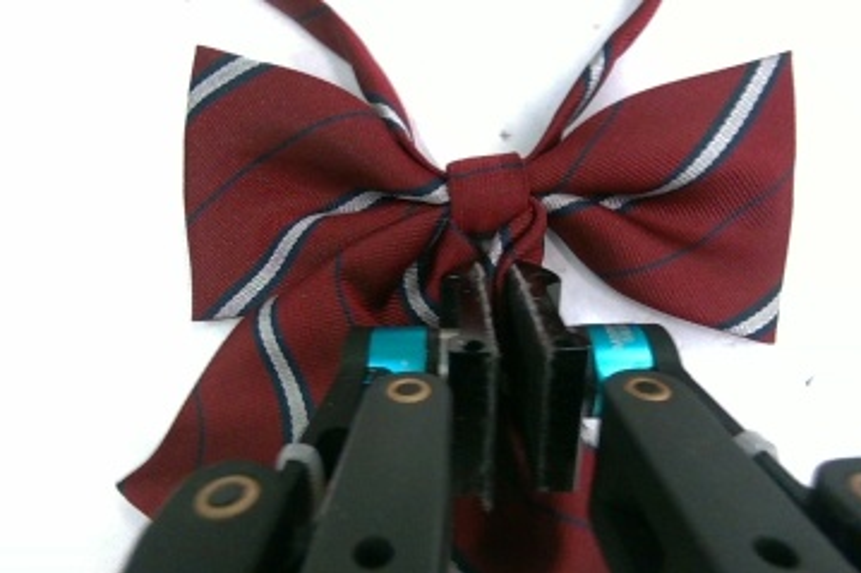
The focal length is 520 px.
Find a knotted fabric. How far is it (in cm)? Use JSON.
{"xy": [334, 224], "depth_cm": 9.7}
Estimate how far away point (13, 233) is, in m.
0.12
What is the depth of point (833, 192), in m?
0.11
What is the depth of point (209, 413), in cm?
9.7
